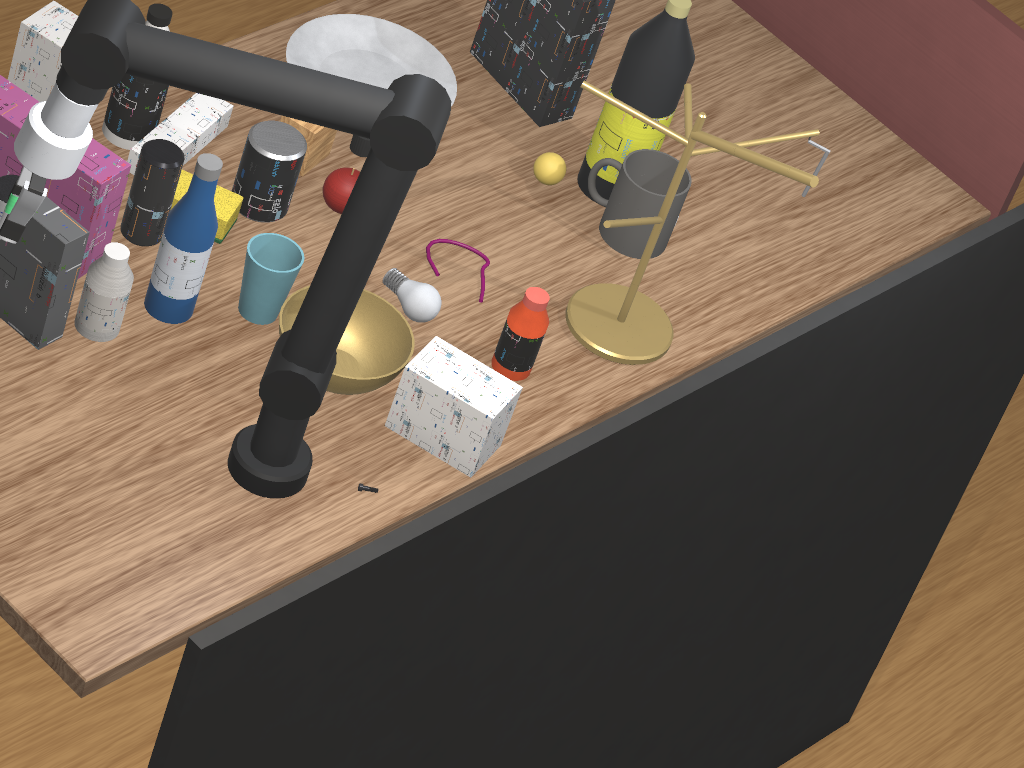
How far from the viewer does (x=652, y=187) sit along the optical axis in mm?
4751

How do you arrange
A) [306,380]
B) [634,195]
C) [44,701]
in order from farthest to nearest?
1. [44,701]
2. [634,195]
3. [306,380]

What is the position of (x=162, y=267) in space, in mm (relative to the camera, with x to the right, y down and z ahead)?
(-412, -137, 4343)

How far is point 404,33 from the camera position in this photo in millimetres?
4895

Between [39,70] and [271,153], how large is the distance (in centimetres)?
29.7

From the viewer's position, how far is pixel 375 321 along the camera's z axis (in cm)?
443.7

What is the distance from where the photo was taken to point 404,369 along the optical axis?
4300 mm

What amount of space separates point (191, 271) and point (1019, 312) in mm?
1196

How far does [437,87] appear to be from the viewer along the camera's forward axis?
12.799 feet

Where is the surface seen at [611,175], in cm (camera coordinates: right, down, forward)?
(12.8, -26.8, 474.6)

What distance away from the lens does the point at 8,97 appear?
4.367m

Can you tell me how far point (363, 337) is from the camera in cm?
444.0

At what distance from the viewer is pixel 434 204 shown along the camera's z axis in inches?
184.54

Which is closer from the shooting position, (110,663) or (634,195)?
(110,663)

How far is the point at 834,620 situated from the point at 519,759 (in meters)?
0.723

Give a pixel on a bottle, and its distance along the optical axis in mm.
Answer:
[105,295], 4284 mm

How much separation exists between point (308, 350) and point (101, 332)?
347 mm

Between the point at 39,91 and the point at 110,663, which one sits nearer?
the point at 110,663
